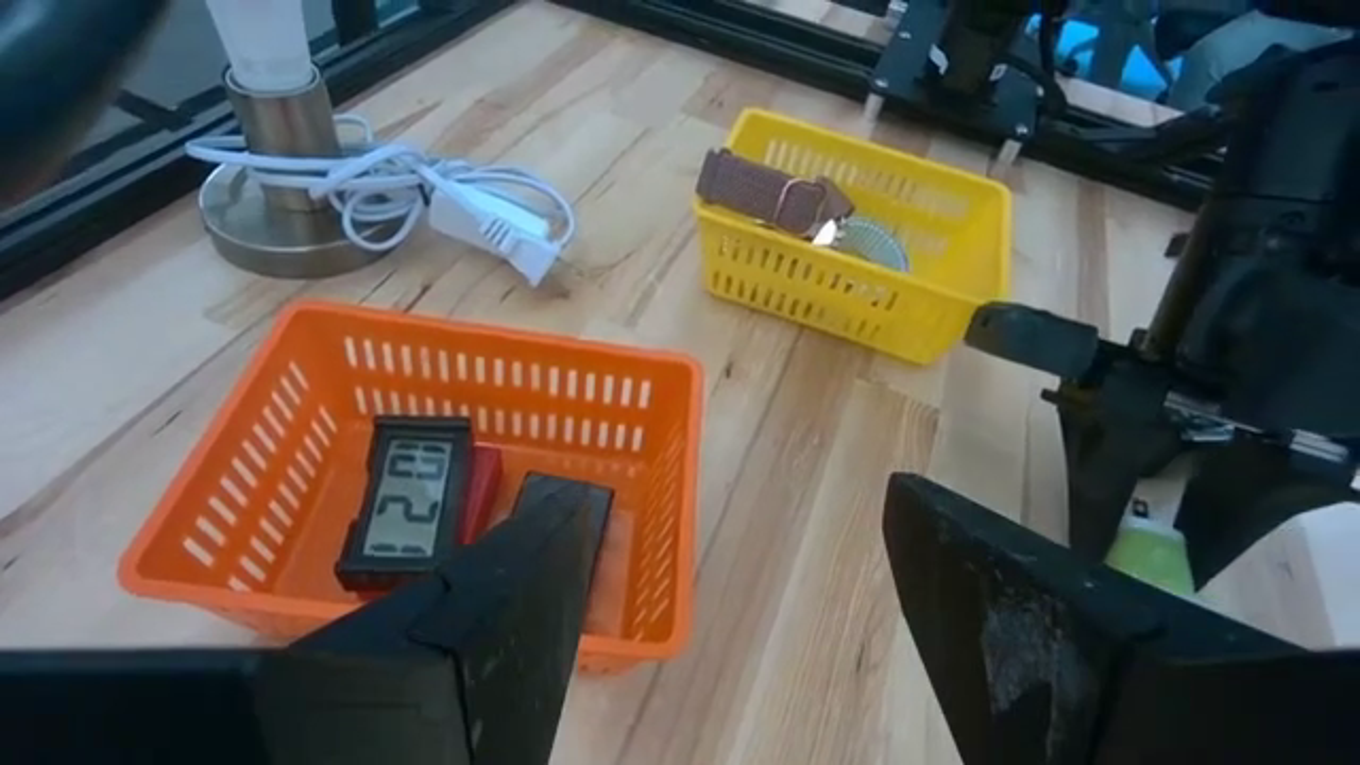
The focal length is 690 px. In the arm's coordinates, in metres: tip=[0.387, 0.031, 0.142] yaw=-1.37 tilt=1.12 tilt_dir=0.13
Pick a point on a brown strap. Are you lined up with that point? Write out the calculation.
Brown strap: pixel (770, 194)
Going straight down, the gripper lands: below the picture
Gap right in the picture ≈ 0.040 m
Gap up in the picture ≈ 0.225 m
Picture right, in the arm's axes = (cos(yaw), sin(yaw)) = (cos(-1.37), sin(-1.37)) = (0.199, -0.980)
Picture up, in the arm's axes = (-sin(yaw), cos(yaw)) = (0.980, 0.199)
Move = gap right × picture right + gap up × picture up = 0.040 × (0.199, -0.980) + 0.225 × (0.980, 0.199) = (0.228, 0.006) m
Target = tip + move = (0.387, 0.031) + (0.228, 0.006) = (0.615, 0.037) m
Length of the move = √(0.228² + 0.006²) = 0.228 m
Lined up (within 0.02 m)? 0.228 ≥ 0.02, so no
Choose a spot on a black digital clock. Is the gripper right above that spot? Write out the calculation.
Black digital clock: pixel (406, 500)
Going straight down, the gripper lands: below the picture
Gap right in the picture ≈ -0.089 m
Gap up in the picture ≈ 0.072 m
Picture right, in the arm's axes = (cos(yaw), sin(yaw)) = (cos(-1.37), sin(-1.37)) = (0.199, -0.980)
Picture up, in the arm's axes = (-sin(yaw), cos(yaw)) = (0.980, 0.199)
Move = gap right × picture right + gap up × picture up = -0.089 × (0.199, -0.980) + 0.072 × (0.980, 0.199) = (0.053, 0.102) m
Target = tip + move = (0.387, 0.031) + (0.053, 0.102) = (0.440, 0.133) m
Length of the move = √(0.053² + 0.102²) = 0.115 m
Lined up (within 0.02 m)? 0.115 ≥ 0.02, so no
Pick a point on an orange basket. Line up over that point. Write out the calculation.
Orange basket: pixel (319, 400)
Going straight down, the gripper lands: below the picture
Gap right in the picture ≈ -0.135 m
Gap up in the picture ≈ 0.117 m
Picture right, in the arm's axes = (cos(yaw), sin(yaw)) = (cos(-1.37), sin(-1.37)) = (0.199, -0.980)
Picture up, in the arm's axes = (-sin(yaw), cos(yaw)) = (0.980, 0.199)
Move = gap right × picture right + gap up × picture up = -0.135 × (0.199, -0.980) + 0.117 × (0.980, 0.199) = (0.088, 0.156) m
Target = tip + move = (0.387, 0.031) + (0.088, 0.156) = (0.475, 0.187) m
Length of the move = √(0.088² + 0.156²) = 0.179 m
Lined up to begin with (within 0.02 m)? 0.179 ≥ 0.02, so no
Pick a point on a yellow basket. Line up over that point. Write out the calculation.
Yellow basket: pixel (914, 236)
Going straight down, the gripper lands: below the picture
Gap right in the picture ≈ 0.144 m
Gap up in the picture ≈ 0.286 m
Picture right, in the arm's axes = (cos(yaw), sin(yaw)) = (cos(-1.37), sin(-1.37)) = (0.199, -0.980)
Picture up, in the arm's axes = (-sin(yaw), cos(yaw)) = (0.980, 0.199)
Move = gap right × picture right + gap up × picture up = 0.144 × (0.199, -0.980) + 0.286 × (0.980, 0.199) = (0.309, -0.084) m
Target = tip + move = (0.387, 0.031) + (0.309, -0.084) = (0.696, -0.053) m
Length of the move = √(0.309² + (-0.084)²) = 0.320 m
Lined up to begin with (within 0.02 m)? 0.320 ≥ 0.02, so no
